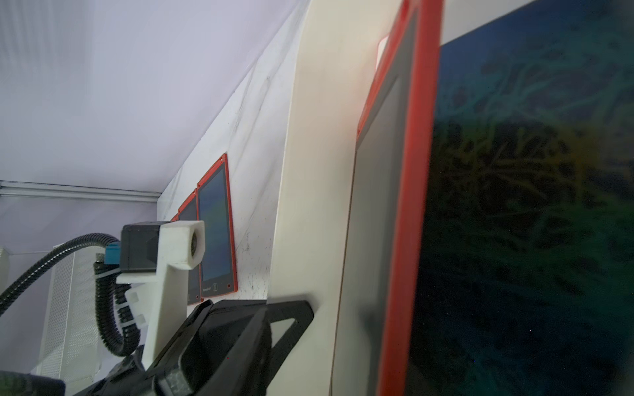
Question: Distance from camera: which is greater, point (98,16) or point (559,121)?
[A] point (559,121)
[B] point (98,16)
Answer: B

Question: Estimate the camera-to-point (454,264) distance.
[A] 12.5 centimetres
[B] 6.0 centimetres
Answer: A

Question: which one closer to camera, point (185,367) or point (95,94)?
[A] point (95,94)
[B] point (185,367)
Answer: B

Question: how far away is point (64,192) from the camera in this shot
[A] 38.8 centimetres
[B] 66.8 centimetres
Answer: B

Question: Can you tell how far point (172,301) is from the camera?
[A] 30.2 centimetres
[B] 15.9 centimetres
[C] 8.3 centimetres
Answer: B

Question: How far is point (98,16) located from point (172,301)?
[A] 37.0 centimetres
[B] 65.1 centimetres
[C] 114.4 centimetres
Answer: A

